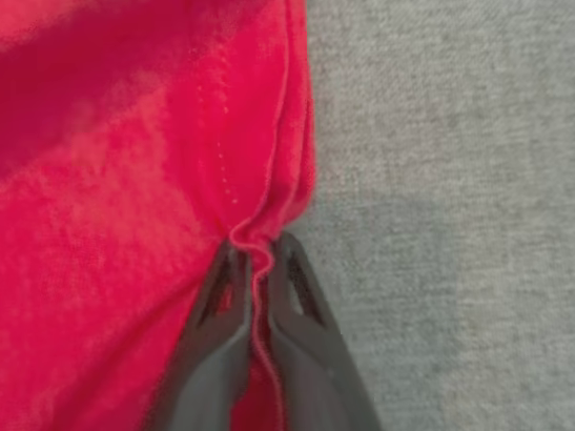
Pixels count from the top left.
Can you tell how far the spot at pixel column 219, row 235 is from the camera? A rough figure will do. 95 millimeters
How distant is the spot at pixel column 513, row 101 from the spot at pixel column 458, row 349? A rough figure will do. 48 millimeters
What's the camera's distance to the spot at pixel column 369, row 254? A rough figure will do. 99 millimeters
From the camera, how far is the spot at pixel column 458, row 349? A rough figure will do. 99 millimeters
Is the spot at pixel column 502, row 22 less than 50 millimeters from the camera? no
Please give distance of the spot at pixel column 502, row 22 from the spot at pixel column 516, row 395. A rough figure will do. 70 millimeters
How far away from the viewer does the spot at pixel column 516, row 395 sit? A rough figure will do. 99 millimeters
